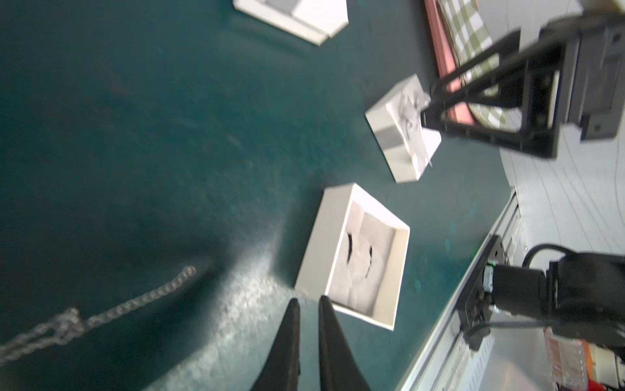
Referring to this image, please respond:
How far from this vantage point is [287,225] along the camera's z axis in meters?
0.147

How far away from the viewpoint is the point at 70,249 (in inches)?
3.44

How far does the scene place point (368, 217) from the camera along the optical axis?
0.177 meters

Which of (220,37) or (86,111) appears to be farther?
(220,37)

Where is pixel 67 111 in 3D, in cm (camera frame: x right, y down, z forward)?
(-10.1, -3.0, 9.1)

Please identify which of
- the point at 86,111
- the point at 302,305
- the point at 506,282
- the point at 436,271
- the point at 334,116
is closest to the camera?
the point at 86,111

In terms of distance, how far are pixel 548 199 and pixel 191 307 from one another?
703 mm

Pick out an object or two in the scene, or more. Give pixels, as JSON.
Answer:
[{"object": "necklace", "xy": [102, 315]}]

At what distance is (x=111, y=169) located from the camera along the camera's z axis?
9.7cm

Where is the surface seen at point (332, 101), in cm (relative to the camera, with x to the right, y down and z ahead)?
(1.9, -6.8, 18.5)

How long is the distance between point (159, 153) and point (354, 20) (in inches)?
8.26

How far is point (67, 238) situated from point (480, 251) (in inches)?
18.37

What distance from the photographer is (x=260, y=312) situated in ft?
0.428

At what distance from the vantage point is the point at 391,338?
201 mm

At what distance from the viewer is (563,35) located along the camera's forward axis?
12.0 cm

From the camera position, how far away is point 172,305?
0.105 metres

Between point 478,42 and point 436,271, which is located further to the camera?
point 478,42

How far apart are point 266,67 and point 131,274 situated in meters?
0.134
